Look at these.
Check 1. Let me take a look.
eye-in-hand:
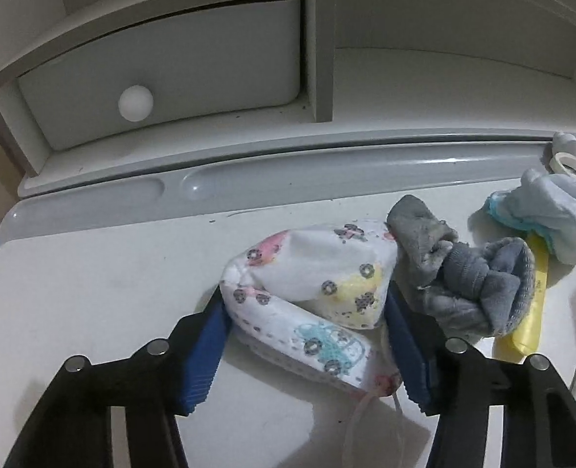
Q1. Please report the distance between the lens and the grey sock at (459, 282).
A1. 0.106 m

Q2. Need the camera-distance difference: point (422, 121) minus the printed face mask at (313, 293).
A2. 0.089 m

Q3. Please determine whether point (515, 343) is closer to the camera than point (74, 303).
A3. yep

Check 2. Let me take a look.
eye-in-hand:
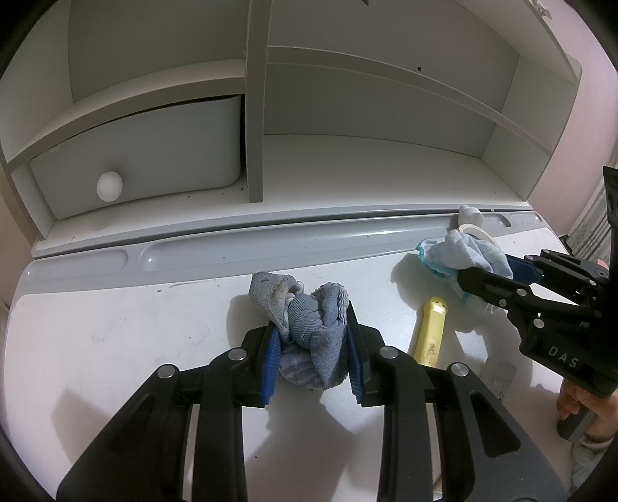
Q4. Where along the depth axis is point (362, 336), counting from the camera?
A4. 0.086 m

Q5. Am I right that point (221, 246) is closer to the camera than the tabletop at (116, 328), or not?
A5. nope

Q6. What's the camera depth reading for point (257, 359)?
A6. 0.074 m

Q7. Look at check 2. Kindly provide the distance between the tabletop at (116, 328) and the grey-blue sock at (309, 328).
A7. 0.125 m

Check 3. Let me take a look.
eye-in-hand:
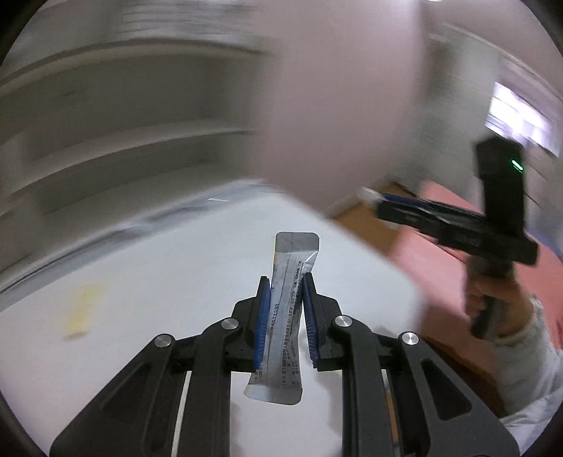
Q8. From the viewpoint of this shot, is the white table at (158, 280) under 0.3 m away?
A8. yep

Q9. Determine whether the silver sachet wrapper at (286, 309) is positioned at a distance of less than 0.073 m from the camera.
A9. nope

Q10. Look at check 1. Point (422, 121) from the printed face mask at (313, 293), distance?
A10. 0.164 m

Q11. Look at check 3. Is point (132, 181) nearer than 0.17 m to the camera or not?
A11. nope

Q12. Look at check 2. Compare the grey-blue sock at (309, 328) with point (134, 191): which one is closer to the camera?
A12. the grey-blue sock at (309, 328)

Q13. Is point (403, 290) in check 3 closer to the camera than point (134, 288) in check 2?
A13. nope

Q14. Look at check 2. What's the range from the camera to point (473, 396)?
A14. 0.049 m

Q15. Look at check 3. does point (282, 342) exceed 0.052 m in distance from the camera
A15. yep

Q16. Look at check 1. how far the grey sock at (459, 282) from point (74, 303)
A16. 0.190 m

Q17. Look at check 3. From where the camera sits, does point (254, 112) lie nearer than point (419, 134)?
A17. yep

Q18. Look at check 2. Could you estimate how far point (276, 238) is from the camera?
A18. 0.171 m

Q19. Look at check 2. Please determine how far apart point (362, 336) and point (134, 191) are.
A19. 0.209 m

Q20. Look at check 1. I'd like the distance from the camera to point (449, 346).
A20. 0.072 m

